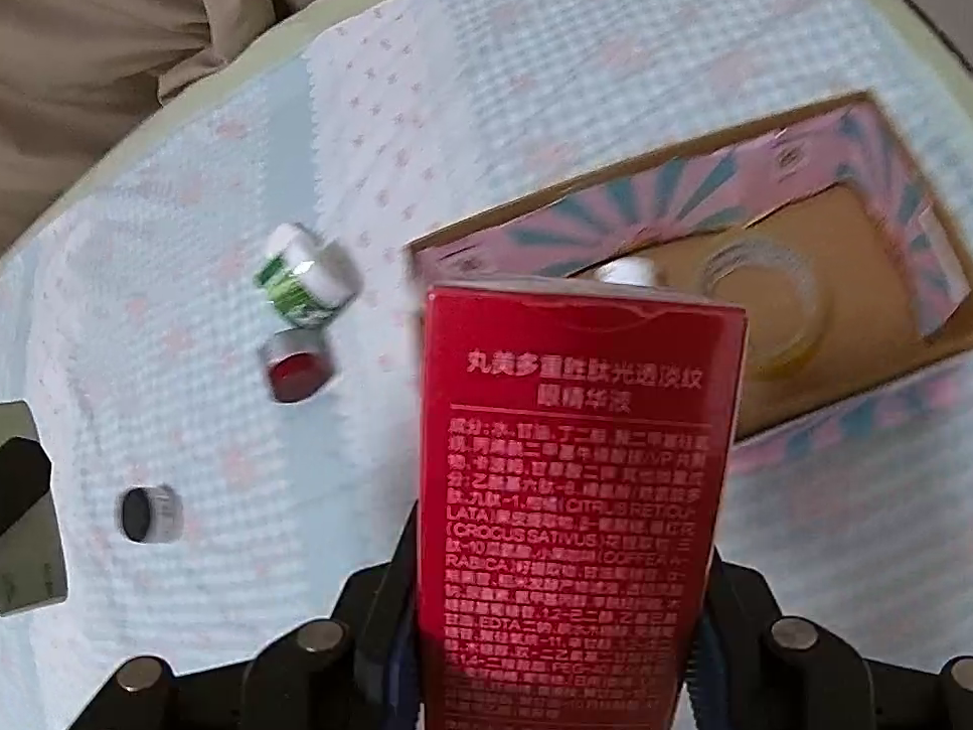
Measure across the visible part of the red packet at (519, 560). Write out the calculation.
True size ≈ 4.1 cm
Edge pixels: (418, 557), (707, 566)
Apparent size = √((707 − 418)² + (566 − 557)²) = 289 px
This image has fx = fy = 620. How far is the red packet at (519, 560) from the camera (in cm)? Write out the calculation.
Distance = focal length × true size ÷ apparent size = 620 × 4.1 ÷ 289 = 8.8 cm
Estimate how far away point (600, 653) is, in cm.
8.5
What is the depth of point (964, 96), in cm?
39.8
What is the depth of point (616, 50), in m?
0.498
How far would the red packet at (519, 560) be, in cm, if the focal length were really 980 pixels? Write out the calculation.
Distance = focal length × true size ÷ apparent size = 980 × 4.1 ÷ 289 = 13.9 cm
